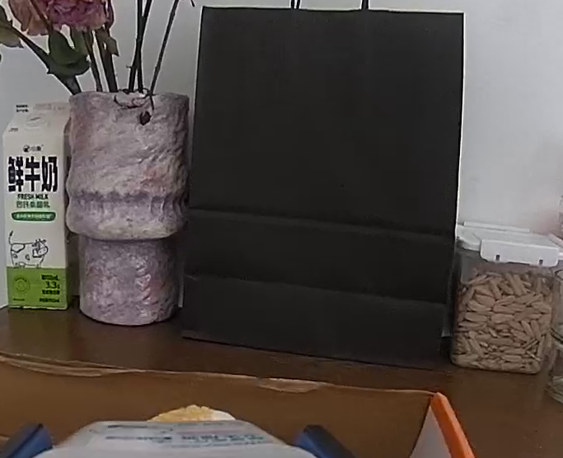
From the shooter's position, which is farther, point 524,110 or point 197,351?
point 524,110

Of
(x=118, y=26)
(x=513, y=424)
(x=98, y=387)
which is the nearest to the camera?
(x=98, y=387)

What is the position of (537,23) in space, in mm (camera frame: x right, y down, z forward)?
(285, -226, 606)

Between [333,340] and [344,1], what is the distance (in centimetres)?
35.6

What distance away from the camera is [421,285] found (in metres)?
0.553

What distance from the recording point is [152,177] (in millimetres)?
593

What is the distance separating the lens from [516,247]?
0.535m

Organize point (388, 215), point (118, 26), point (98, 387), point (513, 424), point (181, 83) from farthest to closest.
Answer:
1. point (181, 83)
2. point (118, 26)
3. point (388, 215)
4. point (513, 424)
5. point (98, 387)

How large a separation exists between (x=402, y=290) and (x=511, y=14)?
327 millimetres

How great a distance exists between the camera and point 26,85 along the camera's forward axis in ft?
2.373

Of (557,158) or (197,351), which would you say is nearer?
(197,351)

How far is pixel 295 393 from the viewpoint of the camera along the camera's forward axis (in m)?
0.340

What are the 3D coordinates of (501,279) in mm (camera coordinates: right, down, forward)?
(206, 42, 545)

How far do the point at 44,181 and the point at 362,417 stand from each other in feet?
1.481

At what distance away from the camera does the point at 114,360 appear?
1.751 feet

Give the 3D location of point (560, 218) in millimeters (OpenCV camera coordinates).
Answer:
(298, -17, 607)

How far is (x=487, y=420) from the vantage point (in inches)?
18.22

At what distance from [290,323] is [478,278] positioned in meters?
0.184

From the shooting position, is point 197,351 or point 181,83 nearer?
point 197,351

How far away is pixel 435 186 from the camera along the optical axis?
53.6 cm

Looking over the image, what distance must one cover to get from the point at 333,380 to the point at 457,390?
0.367 ft

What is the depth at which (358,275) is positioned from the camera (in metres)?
0.565

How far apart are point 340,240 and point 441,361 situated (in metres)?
0.157
